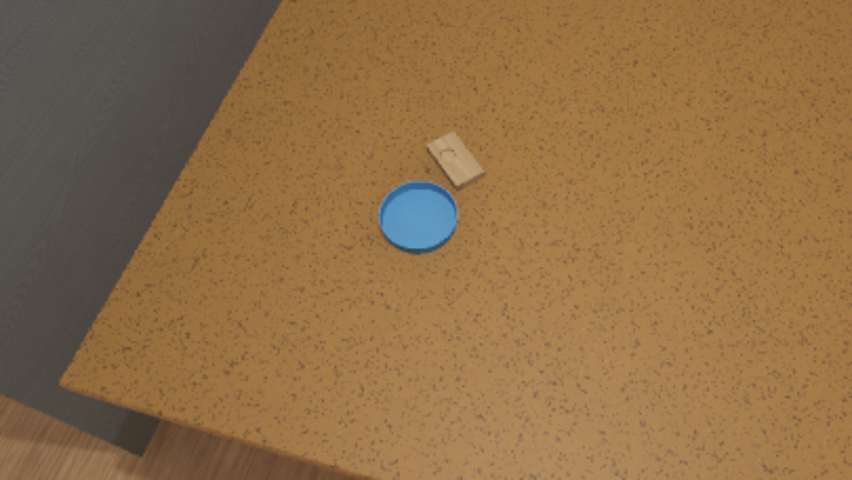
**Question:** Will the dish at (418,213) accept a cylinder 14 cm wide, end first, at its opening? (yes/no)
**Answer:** No.

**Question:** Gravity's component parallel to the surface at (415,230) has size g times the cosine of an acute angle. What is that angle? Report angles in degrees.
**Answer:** 90

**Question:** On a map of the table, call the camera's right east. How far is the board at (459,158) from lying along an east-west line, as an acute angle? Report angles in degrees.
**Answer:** 60

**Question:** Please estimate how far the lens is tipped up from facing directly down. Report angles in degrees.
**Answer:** 29

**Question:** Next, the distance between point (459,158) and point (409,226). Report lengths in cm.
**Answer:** 11

